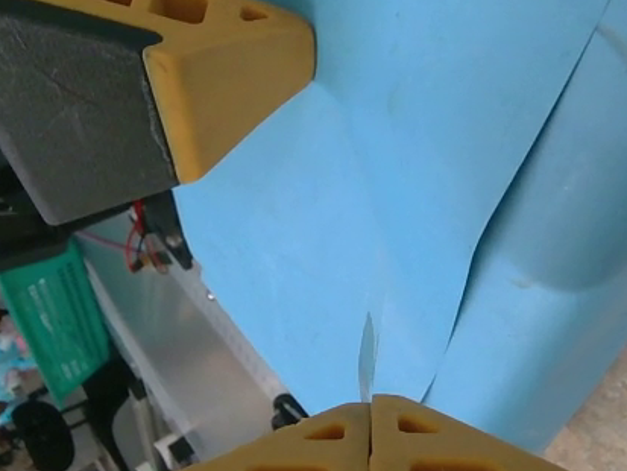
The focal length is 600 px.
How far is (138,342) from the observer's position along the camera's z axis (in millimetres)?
845

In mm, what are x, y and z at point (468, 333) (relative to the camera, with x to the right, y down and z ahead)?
(33, 21, 124)

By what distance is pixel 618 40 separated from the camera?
7.4 centimetres

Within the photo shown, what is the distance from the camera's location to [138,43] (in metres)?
0.103

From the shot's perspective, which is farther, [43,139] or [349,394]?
[349,394]

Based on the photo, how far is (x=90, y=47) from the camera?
0.332 ft

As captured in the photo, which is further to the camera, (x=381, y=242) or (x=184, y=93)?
(x=381, y=242)

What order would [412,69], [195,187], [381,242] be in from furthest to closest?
[195,187]
[381,242]
[412,69]

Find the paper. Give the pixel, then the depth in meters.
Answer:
(497, 32), 0.089 meters

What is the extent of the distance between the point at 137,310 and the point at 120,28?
691 millimetres

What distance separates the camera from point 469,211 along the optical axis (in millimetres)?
108

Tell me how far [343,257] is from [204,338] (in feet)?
1.442

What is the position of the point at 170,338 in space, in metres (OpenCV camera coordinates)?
(-0.155, 0.112, 0.680)

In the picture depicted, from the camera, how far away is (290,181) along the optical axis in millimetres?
162

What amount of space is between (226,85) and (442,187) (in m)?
0.046

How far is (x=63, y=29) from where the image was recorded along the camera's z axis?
0.099m

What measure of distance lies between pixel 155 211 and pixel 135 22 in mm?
375

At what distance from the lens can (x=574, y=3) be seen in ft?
0.252
